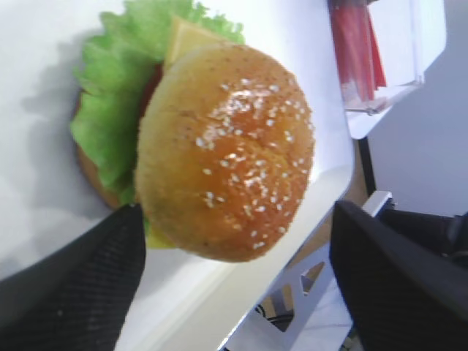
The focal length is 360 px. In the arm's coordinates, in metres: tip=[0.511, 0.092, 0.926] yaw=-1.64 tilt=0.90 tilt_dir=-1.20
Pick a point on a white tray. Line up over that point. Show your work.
White tray: at (192, 299)
Where the gripper would land: (237, 242)
Error right in the picture ≈ 0.051 m (measured in the arm's xy plane; from this camera angle, the point appears left of the landing spot)
Error up in the picture ≈ -0.058 m
Picture right, in the arm's axes = (cos(yaw), sin(yaw)) = (cos(-1.64), sin(-1.64)) = (-0.069, -0.998)
Picture up, in the arm's axes = (-sin(yaw), cos(yaw)) = (0.998, -0.069)
Move = error right · picture right + error up · picture up = 0.051 · (-0.069, -0.998) + (-0.058) · (0.998, -0.069) = (-0.061, -0.047) m
New position = tip + move = (0.511, 0.092) + (-0.061, -0.047) = (0.450, 0.045) m
Length of the move = √((-0.061)² + (-0.047)²) = 0.077 m
Lined up to begin with (within 0.02 m)? 0.077 ≥ 0.02, so no
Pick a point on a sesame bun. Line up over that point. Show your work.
Sesame bun: at (227, 142)
Where the gripper would land: (237, 242)
Error right in the picture ≈ -0.006 m
Error up in the picture ≈ 0.034 m
Picture right, in the arm's axes = (cos(yaw), sin(yaw)) = (cos(-1.64), sin(-1.64)) = (-0.069, -0.998)
Picture up, in the arm's axes = (-sin(yaw), cos(yaw)) = (0.998, -0.069)
Move = error right · picture right + error up · picture up = -0.006 · (-0.069, -0.998) + 0.034 · (0.998, -0.069) = (0.034, 0.004) m
New position = tip + move = (0.511, 0.092) + (0.034, 0.004) = (0.545, 0.096) m
Length of the move = √(0.034² + 0.004²) = 0.034 m
Lined up to begin with (within 0.02 m)? 0.034 ≥ 0.02, so no
